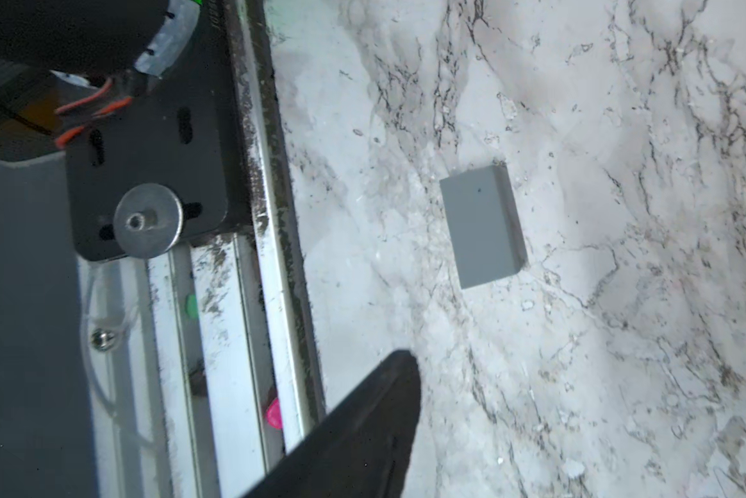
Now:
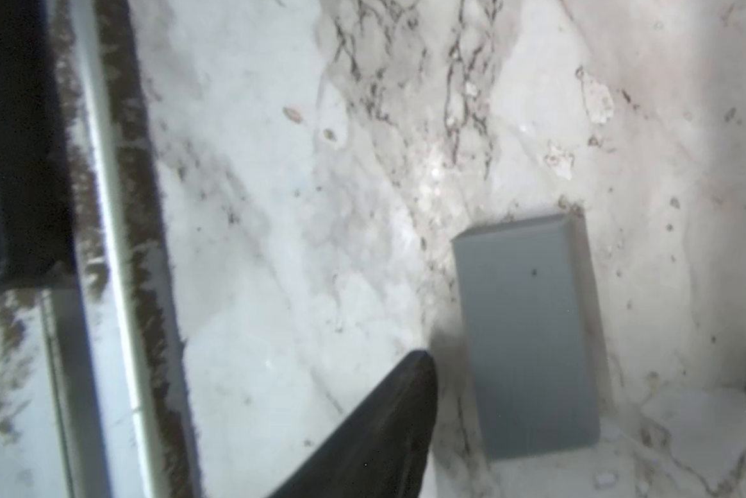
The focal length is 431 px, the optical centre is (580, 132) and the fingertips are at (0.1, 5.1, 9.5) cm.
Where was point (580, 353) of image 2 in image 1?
[504, 231]
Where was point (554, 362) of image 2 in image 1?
[491, 236]
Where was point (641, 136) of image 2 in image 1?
[532, 123]
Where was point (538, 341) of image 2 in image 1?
[483, 225]
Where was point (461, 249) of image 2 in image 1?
[443, 186]
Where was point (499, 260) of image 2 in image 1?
[462, 186]
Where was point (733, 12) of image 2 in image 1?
[571, 58]
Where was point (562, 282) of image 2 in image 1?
[493, 194]
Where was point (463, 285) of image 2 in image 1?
[446, 208]
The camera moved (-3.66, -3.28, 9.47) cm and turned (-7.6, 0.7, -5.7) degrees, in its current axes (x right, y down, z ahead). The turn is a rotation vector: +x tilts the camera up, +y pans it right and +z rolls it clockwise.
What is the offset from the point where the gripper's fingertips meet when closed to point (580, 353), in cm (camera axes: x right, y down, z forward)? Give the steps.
Same point in image 1: (504, 231)
Lens distortion: small
Without the rotation = (504, 231) rotated by (7.6, -0.7, 5.7) degrees = (494, 164)
Parallax in y = 164 − 353 = -189 px
Pixels from centre = 164 − 132 = 32 px
Depth = (focal length × move down − pixels from centre × move ahead) / parallax = (431 × (-3.28) − 32 × 9.47) / (-189) = (-1413.68 − 303.04) / (-189) = -1716.72 / (-189) = 9.1 cm
Right of the camera ≈ 0.0 cm
Down from the camera ≈ 4.3 cm
From the fingertips = (right, down, depth) − fingertips = (0.0, 4.3, 9.1) − (0.1, 5.1, 9.5) = (-0.1, -0.8, -0.4) cm
Would the fingertips close on that exact spot? yes
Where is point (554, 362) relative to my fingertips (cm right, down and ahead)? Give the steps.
Same point in image 1: (491, 236)
Lens distortion: small
Without the rotation = (491, 236) rotated by (7.6, -0.7, 5.7) degrees = (481, 168)
Parallax in y = 168 − 362 = -194 px
Pixels from centre = 168 − 132 = 36 px
Depth = (focal length × move down − pixels from centre × move ahead) / parallax = (431 × (-3.28) − 36 × 9.47) / (-194) = (-1413.68 − 340.92) / (-194) = -1754.6 / (-194) = 9.0 cm
Right of the camera ≈ -0.6 cm
Down from the camera ≈ 4.5 cm
From the fingertips = (right, down, depth) − fingertips = (-0.6, 4.5, 9.0) − (0.1, 5.1, 9.5) = (-0.7, -0.6, -0.5) cm
Would the fingertips close on that exact spot? yes
